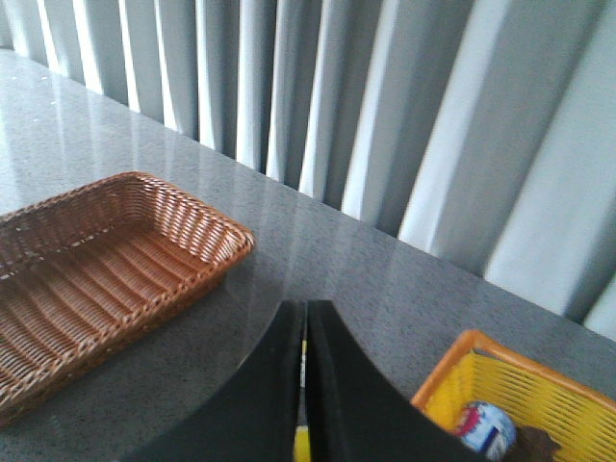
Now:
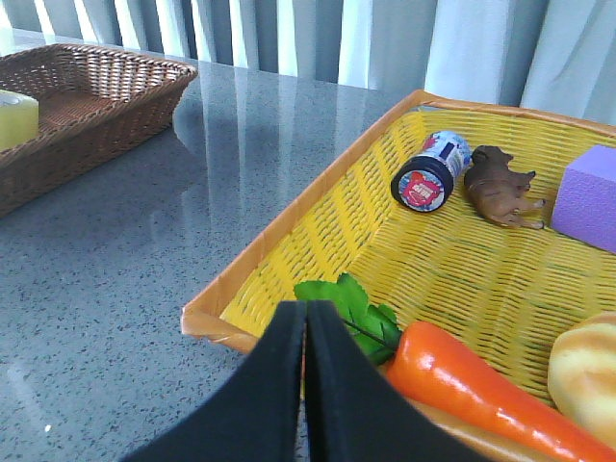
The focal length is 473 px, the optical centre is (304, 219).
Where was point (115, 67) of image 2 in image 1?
[179, 210]
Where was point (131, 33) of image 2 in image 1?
[206, 133]
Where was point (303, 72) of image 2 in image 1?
[367, 216]
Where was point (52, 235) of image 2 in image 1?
[82, 447]
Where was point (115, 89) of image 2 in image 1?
[176, 231]
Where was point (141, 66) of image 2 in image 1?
[204, 218]
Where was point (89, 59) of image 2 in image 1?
[158, 194]
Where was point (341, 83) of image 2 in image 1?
[401, 239]
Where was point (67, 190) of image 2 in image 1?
[107, 376]
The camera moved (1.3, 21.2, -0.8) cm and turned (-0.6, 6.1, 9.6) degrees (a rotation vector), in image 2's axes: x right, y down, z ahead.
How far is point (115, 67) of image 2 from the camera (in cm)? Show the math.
Match in image 1: (179, 210)
Lens distortion: small
With the camera's turn undone = (179, 210) rotated by (0.6, -6.1, -9.6) degrees = (123, 231)
Parallax in y = 231 - 67 = 164 px
Pixels from centre = 231 - 219 = 12 px
Depth = (focal length × move down - pixels from centre × move ahead) / parallax = (473 × 21.2 - 12 × (-0.8)) / 164 = (10027.6 - (-9.6)) / 164 = 10037.2 / 164 = 61.2 cm
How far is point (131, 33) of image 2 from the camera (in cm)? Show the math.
Match in image 1: (206, 133)
Lens distortion: small
With the camera's turn undone = (206, 133) rotated by (0.6, -6.1, -9.6) degrees = (138, 148)
Parallax in y = 148 - 33 = 115 px
Pixels from centre = 148 - 219 = -71 px
Depth = (focal length × move down - pixels from centre × move ahead) / parallax = (473 × 21.2 - (-71) × (-0.8)) / 115 = (10027.6 - 56.8) / 115 = 9970.8 / 115 = 86.7 cm
